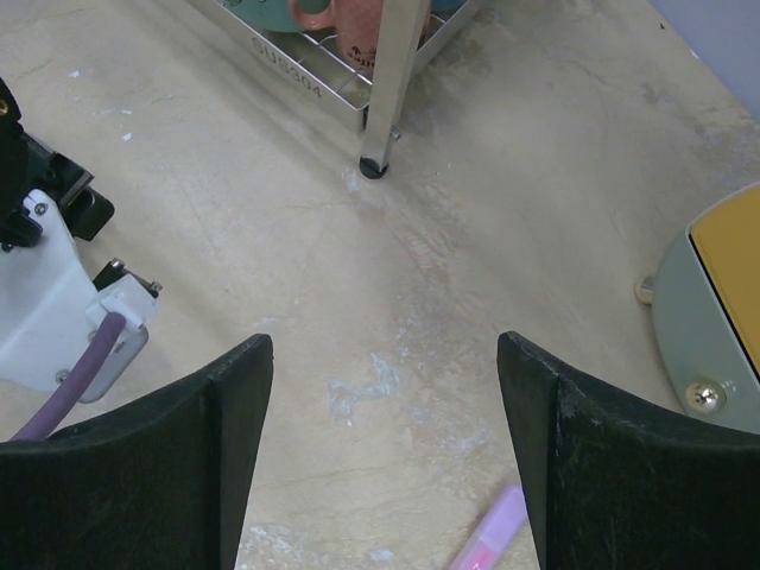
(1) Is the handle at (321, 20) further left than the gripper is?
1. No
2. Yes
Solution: 2
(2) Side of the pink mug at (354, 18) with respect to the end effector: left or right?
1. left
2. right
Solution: 1
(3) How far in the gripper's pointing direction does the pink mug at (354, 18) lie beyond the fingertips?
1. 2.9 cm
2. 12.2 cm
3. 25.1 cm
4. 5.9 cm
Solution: 3
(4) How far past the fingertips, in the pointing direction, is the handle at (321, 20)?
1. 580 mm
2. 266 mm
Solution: 2
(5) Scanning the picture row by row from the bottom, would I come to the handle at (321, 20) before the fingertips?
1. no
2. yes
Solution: 1
